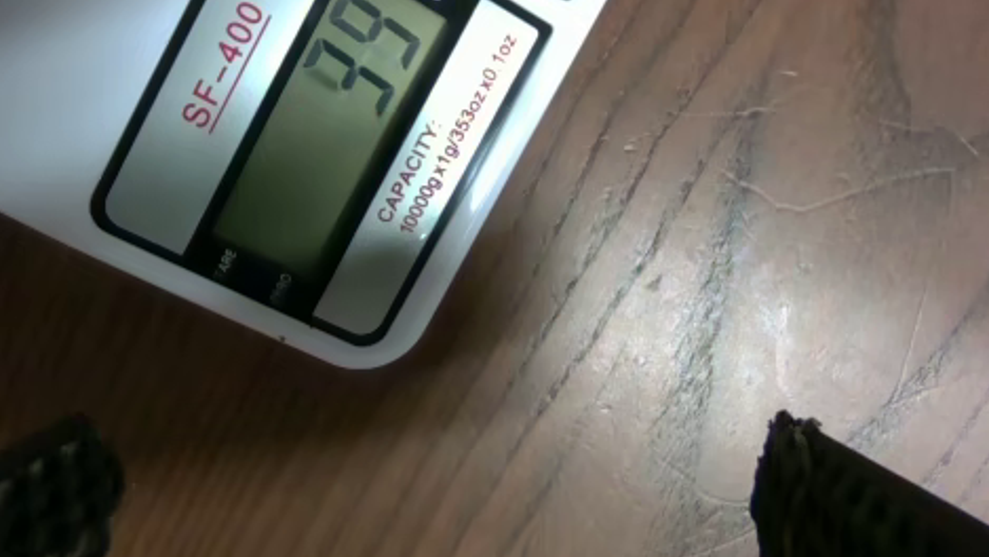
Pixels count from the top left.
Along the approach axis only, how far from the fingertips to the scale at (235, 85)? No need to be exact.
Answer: 4 cm
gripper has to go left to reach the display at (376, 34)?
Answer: Yep
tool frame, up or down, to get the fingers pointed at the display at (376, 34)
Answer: Up
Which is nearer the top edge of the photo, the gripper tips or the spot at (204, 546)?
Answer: The gripper tips
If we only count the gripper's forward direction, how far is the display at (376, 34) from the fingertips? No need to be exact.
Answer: 5 cm
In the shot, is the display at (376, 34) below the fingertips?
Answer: Nope
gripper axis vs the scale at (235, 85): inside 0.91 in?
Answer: Nope
